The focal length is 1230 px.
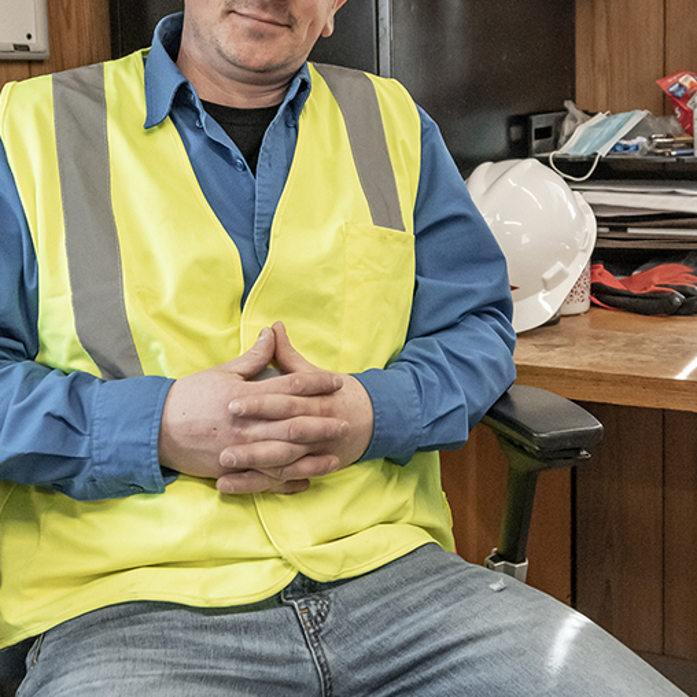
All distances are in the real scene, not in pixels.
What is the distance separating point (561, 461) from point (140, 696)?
1.62 feet

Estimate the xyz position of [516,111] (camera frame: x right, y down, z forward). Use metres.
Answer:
(0.29, -0.42, 2.16)

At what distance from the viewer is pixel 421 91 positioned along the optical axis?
1844 mm

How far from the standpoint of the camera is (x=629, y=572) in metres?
2.41

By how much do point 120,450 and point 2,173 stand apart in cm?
33

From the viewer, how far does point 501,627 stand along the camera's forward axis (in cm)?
121

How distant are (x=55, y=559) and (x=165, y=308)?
0.28m

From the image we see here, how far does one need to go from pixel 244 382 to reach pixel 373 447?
16 cm

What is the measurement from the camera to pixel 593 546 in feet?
7.97

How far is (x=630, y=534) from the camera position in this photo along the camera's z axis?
239 cm

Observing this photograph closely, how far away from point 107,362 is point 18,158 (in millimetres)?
240

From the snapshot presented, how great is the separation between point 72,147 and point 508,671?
2.30 ft

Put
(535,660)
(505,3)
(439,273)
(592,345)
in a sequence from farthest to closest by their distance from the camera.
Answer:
(505,3) → (592,345) → (439,273) → (535,660)

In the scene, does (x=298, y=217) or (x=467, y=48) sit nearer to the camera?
(x=298, y=217)

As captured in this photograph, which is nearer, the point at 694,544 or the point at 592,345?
the point at 592,345

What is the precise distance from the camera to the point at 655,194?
6.67ft

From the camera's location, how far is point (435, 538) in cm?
142

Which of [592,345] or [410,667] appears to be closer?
[410,667]

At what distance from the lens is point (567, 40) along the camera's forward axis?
2374 mm

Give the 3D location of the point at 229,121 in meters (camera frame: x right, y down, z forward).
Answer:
(-0.14, -0.27, 1.44)

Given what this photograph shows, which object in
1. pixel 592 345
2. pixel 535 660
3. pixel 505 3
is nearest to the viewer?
pixel 535 660

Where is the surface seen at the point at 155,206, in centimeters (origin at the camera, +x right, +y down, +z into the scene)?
(-21, -15, 131)

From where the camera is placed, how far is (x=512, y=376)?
1.41 meters
